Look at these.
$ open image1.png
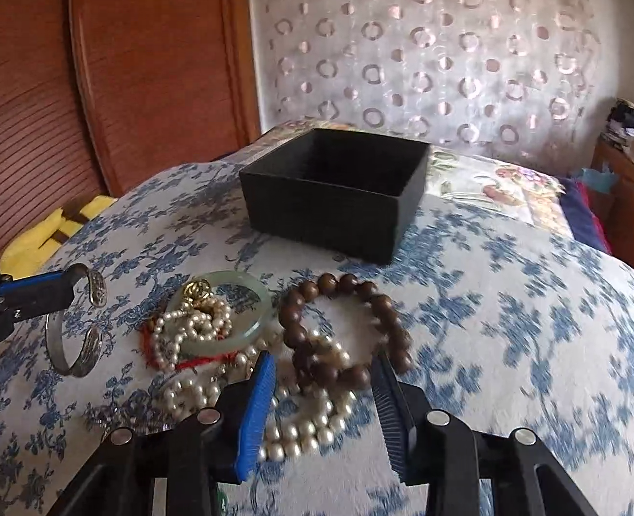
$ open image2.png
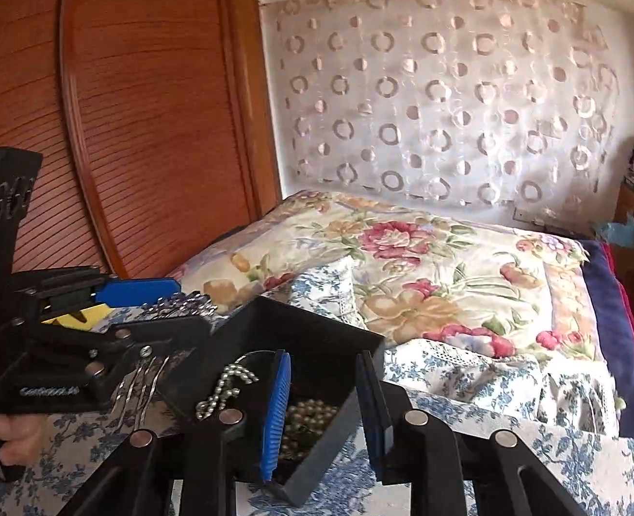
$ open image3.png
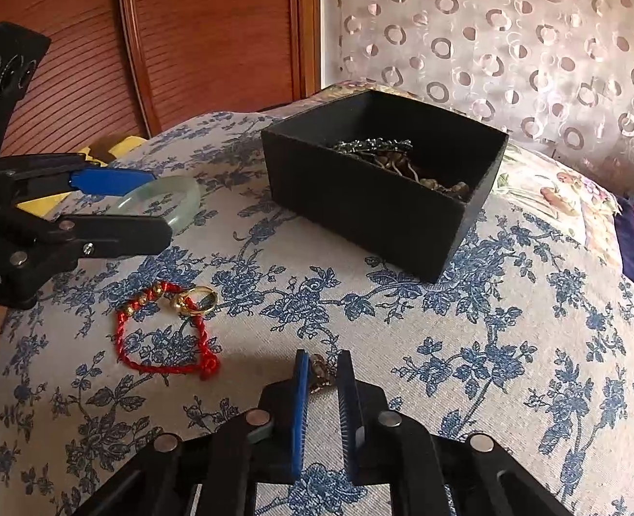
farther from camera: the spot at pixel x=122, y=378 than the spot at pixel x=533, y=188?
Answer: No.
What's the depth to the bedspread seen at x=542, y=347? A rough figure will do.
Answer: Around 12 cm.
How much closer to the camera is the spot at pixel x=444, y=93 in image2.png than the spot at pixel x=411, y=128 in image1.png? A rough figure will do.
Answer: 36 cm.
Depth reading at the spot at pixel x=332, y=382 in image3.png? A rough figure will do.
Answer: Around 12 cm.
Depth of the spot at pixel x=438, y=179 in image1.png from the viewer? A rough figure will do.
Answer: Around 98 cm.
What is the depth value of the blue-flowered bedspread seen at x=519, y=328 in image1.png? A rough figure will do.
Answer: Around 16 cm.
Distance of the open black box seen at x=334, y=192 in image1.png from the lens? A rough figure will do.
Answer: Around 20 cm.
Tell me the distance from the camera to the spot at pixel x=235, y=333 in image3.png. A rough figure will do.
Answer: Around 14 cm.
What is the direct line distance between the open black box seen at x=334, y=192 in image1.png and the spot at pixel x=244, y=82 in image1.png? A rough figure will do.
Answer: Around 133 cm.
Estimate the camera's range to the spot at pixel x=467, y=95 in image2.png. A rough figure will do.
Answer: Around 144 cm.
